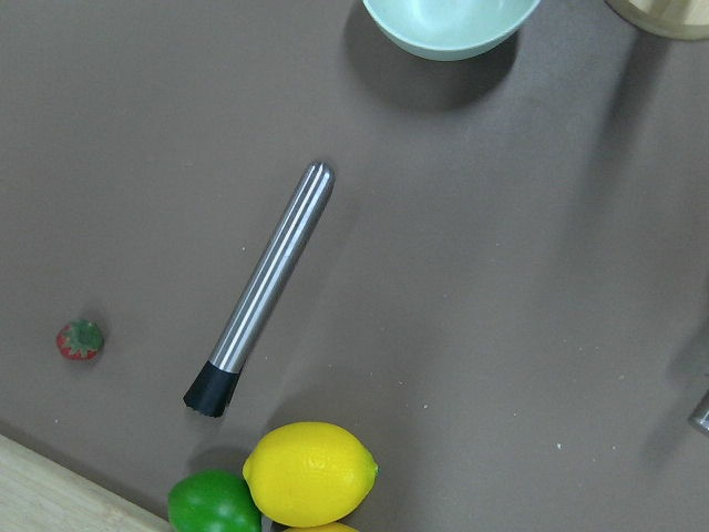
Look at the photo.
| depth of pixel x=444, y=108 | 395 millimeters. |
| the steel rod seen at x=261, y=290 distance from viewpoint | 383 millimeters. |
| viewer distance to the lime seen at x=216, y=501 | 352 millimeters. |
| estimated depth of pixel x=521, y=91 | 388 millimeters. |
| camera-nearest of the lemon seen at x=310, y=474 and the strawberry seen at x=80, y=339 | The lemon. |
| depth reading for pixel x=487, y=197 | 385 millimeters. |
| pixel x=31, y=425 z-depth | 420 millimeters. |
